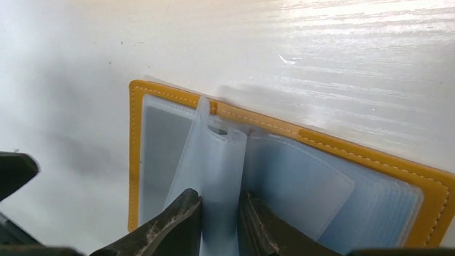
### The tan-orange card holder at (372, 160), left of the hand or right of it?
Going by the photo, right.

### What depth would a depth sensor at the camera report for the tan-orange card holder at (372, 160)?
Roughly 11.5 cm.

